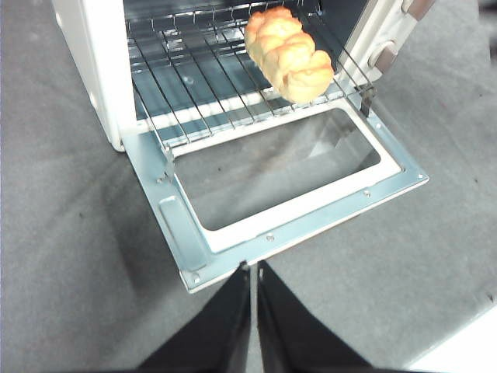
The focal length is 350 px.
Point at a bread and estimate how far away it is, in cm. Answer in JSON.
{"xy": [299, 71], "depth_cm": 34.3}
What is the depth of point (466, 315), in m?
0.371
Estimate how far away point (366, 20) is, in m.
0.374
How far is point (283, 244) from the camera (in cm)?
31.8
